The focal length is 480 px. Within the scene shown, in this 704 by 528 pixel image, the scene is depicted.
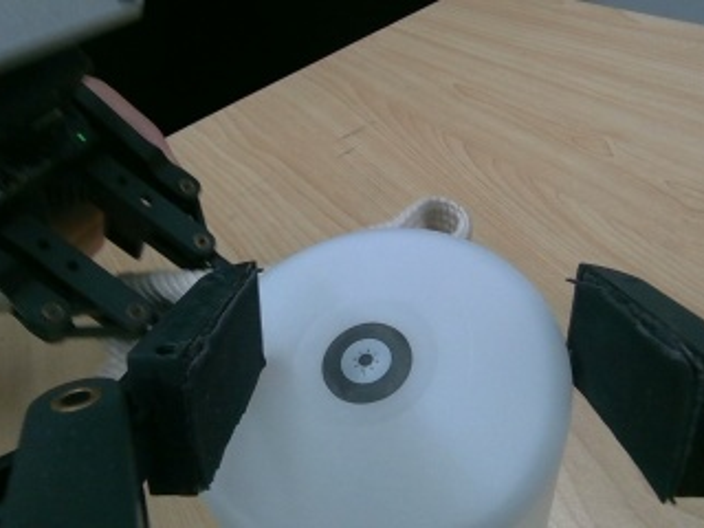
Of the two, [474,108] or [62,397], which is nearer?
[62,397]

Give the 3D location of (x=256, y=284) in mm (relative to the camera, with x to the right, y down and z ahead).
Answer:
(-18, 4, 89)

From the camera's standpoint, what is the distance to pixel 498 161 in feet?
1.057

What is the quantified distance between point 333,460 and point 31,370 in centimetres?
29.0

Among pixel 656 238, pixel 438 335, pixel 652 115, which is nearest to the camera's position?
pixel 438 335

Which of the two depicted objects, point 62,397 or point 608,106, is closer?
point 62,397

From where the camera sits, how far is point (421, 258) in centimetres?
9.8

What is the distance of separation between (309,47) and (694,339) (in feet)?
2.216

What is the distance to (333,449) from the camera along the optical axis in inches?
3.06

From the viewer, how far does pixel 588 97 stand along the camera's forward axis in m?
0.348

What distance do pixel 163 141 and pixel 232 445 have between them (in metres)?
0.142

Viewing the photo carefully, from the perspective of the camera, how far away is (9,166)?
0.147 m

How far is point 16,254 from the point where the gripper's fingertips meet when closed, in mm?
119

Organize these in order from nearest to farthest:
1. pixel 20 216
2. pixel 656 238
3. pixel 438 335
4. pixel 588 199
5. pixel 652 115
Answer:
pixel 438 335, pixel 20 216, pixel 656 238, pixel 588 199, pixel 652 115

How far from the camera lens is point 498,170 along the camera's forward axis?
1.037ft

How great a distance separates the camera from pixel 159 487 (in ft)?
0.223

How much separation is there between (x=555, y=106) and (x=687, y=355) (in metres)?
0.334

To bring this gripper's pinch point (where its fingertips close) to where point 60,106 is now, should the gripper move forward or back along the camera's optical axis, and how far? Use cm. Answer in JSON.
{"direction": "forward", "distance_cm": 4.1}

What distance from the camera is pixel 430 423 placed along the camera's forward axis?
0.077 m

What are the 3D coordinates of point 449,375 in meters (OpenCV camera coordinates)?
(0.017, 0.019, 0.081)

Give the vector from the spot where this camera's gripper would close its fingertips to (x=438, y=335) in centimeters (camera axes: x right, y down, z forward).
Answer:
(0.2, 0.7, -2.5)

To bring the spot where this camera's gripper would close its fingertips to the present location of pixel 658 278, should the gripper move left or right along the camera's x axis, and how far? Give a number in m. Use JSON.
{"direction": "right", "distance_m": 0.140}

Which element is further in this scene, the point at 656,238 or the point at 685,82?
the point at 685,82

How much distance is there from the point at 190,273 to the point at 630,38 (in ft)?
1.364

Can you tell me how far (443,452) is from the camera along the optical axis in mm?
73

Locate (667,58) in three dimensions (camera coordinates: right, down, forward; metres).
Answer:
(0.247, -0.161, 0.358)
